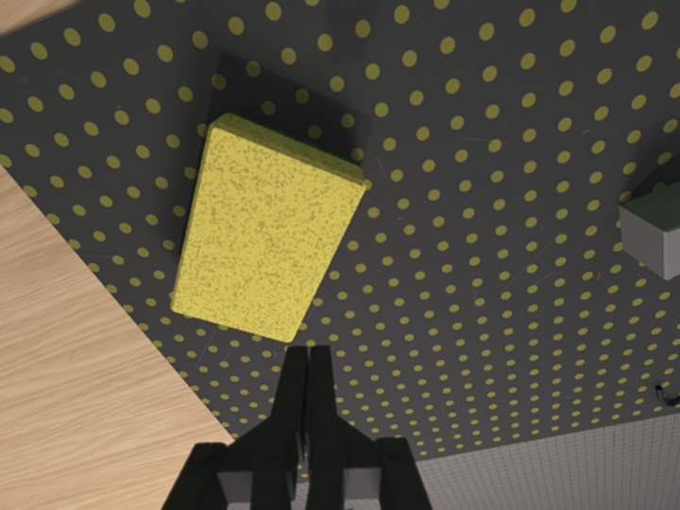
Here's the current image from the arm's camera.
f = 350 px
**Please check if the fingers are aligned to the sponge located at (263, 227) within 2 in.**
Yes

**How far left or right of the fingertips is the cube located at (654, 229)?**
Right 6.9 in

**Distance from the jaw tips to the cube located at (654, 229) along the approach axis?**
3.0 in

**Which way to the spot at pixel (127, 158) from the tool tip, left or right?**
Left

